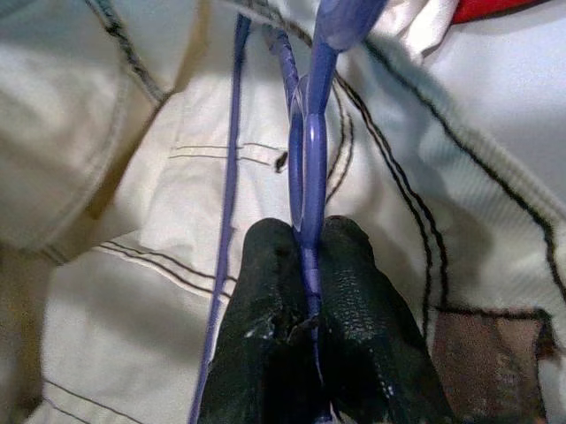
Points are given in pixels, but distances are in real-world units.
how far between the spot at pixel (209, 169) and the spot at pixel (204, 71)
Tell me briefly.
Roughly 7.2 cm in a straight line.
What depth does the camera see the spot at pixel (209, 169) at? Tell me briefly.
About 17.1 cm from the camera.
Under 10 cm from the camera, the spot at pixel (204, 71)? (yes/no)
No.
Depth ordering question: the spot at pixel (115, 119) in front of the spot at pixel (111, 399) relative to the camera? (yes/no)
No.
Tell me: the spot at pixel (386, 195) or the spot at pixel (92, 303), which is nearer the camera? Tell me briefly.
Should be the spot at pixel (386, 195).
